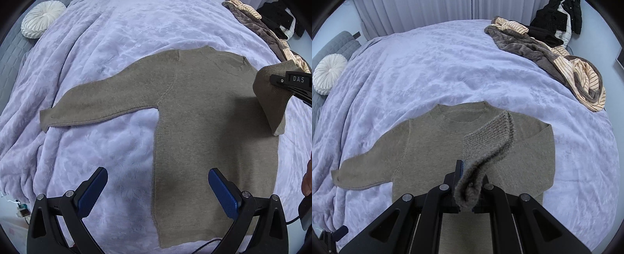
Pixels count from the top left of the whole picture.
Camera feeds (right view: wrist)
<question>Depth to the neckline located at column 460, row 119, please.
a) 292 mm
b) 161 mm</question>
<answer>a</answer>
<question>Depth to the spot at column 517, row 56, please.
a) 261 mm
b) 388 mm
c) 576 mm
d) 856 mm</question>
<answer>b</answer>
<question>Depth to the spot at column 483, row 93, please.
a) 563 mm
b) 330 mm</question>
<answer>b</answer>
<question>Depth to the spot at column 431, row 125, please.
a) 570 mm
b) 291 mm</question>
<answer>b</answer>
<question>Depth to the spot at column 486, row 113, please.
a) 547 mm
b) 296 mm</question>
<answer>b</answer>
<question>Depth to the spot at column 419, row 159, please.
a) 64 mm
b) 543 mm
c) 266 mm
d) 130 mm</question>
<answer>c</answer>
